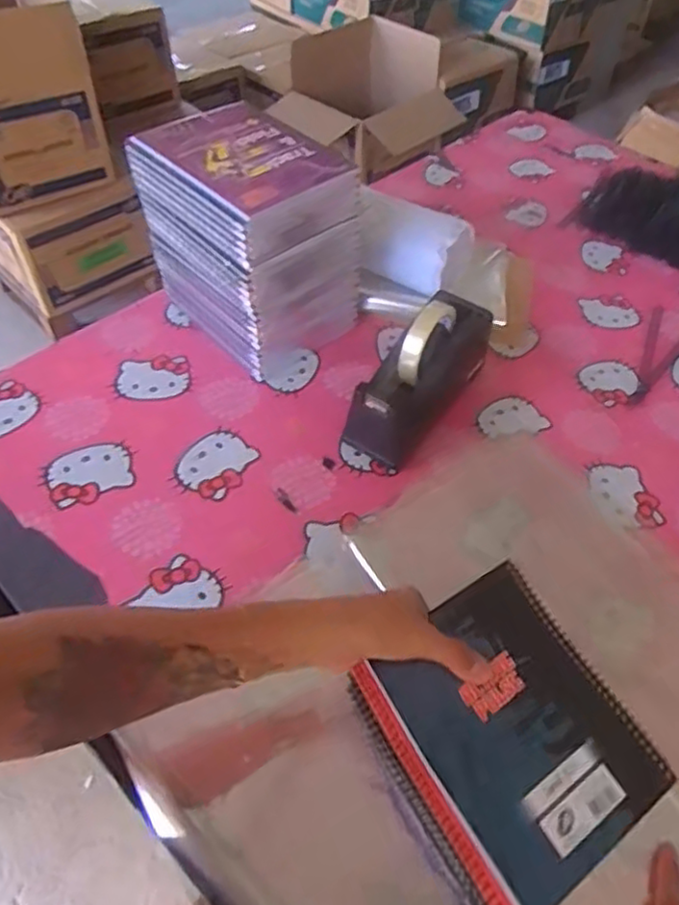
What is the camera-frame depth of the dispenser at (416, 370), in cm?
73.0
